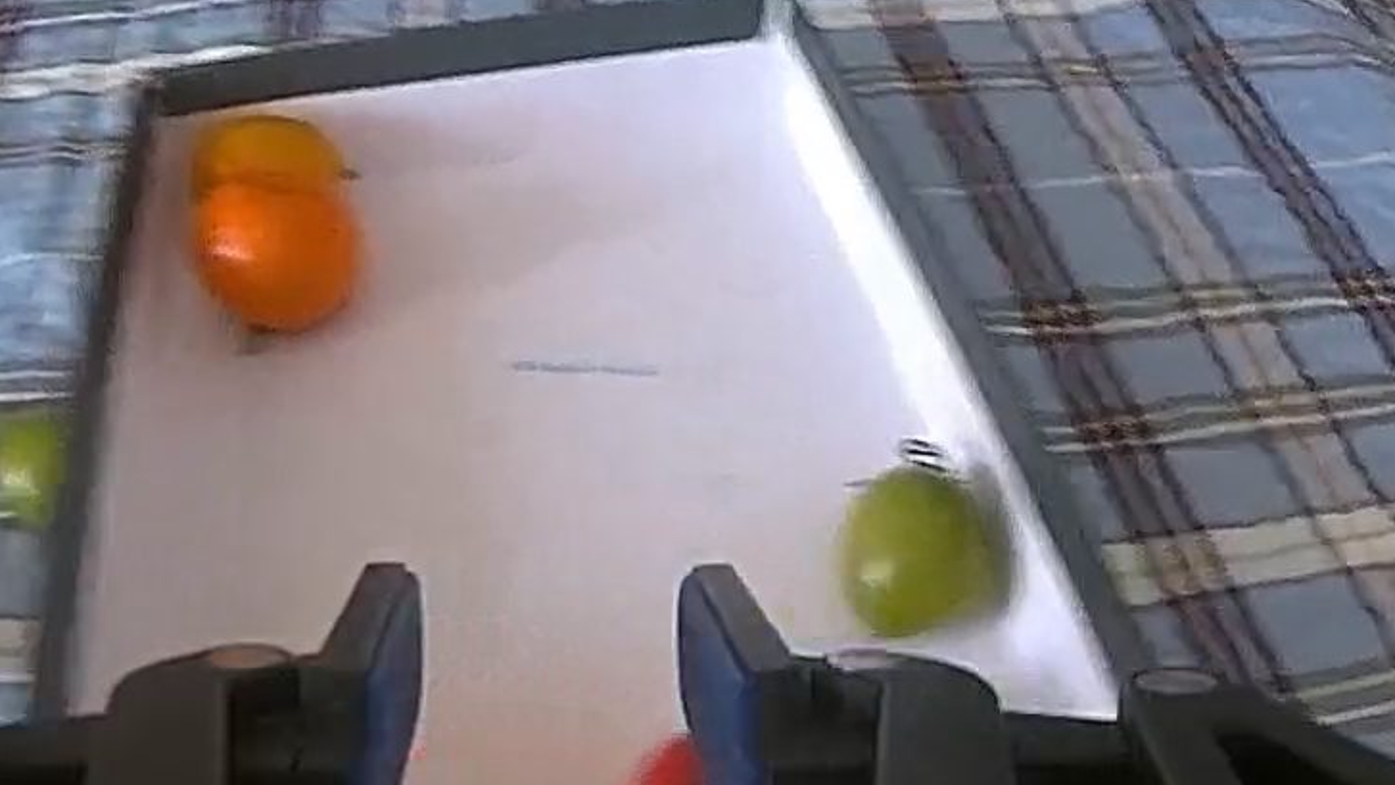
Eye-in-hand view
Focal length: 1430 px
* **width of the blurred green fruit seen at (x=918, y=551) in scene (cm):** 2.8
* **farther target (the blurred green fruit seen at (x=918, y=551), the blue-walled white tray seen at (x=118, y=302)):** blue-walled white tray
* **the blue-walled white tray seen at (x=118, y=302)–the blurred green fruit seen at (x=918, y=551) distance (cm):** 17.8
